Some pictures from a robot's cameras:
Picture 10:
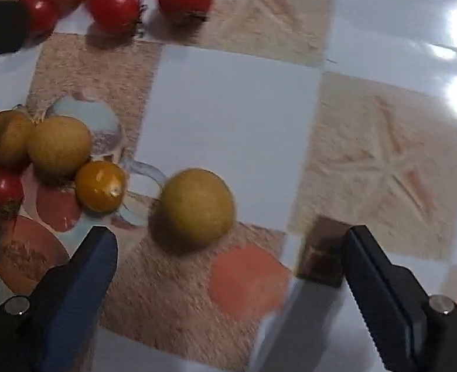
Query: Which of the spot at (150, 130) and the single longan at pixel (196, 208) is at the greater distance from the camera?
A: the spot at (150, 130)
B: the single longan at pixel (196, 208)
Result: A
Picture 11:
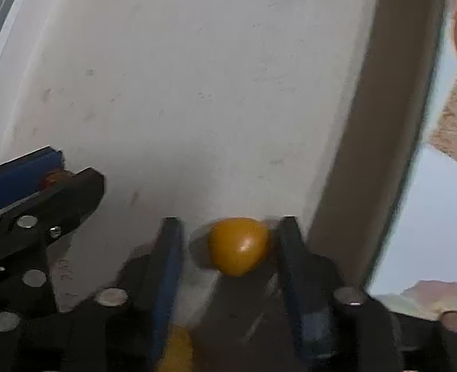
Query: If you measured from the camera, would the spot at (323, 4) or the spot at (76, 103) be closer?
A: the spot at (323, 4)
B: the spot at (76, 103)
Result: A
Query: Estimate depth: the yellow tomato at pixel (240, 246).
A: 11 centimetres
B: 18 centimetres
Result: A
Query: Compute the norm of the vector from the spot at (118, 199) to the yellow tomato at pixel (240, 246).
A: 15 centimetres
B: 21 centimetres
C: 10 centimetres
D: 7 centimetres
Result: D
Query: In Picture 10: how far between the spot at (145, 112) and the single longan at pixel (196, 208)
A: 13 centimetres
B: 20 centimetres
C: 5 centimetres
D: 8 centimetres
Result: C
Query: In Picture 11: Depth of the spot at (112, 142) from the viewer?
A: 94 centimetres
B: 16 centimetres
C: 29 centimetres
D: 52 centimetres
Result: B
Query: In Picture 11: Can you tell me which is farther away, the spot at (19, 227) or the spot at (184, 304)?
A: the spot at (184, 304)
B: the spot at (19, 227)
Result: A
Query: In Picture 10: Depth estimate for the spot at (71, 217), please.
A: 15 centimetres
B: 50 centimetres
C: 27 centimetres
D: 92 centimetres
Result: A
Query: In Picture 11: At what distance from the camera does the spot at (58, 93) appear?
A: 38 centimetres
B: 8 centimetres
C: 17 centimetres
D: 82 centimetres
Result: C
